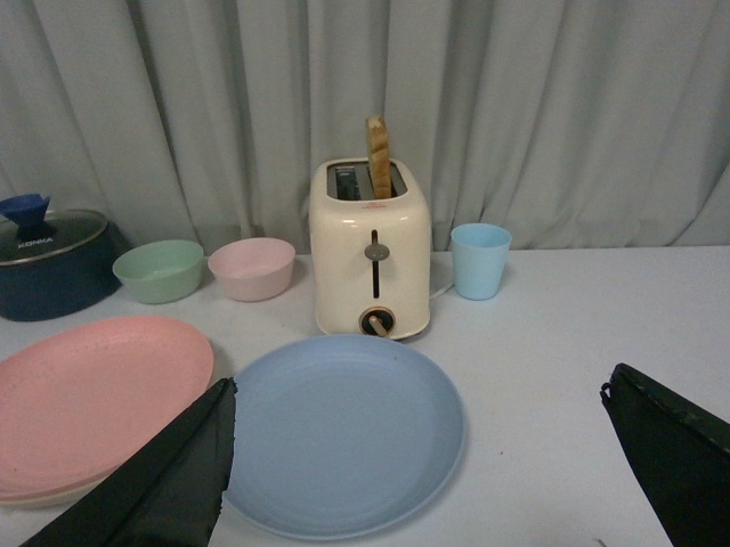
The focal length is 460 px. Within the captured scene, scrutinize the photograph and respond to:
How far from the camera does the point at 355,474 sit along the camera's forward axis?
372 mm

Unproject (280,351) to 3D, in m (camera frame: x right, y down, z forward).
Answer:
(-0.090, 0.077, 0.480)

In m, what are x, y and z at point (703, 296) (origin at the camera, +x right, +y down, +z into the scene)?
(0.449, 0.024, 0.597)

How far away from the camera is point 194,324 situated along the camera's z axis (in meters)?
0.574

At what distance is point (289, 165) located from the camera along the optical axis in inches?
24.71

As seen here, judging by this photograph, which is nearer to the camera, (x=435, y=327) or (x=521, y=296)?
(x=435, y=327)

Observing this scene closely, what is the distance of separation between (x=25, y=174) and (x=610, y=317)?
0.812 metres

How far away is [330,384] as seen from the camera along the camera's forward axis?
1.516 ft

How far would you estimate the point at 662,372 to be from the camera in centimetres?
47.8

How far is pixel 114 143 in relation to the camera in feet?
1.966

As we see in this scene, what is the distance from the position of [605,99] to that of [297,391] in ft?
1.742

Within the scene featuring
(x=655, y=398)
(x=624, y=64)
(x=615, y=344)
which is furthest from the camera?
(x=624, y=64)

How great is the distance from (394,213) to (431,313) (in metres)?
0.173

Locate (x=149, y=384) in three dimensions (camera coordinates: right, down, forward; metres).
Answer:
(-0.225, 0.111, 0.473)

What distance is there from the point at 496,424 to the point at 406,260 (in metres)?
0.181

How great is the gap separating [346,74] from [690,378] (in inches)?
20.49

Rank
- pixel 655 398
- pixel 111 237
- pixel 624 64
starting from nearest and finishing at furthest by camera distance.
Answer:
pixel 655 398 < pixel 624 64 < pixel 111 237

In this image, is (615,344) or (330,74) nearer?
(615,344)

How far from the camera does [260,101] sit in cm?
57.7

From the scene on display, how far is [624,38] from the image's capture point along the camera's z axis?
21.48 inches

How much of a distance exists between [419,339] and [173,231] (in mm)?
409

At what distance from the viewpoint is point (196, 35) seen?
0.530 metres
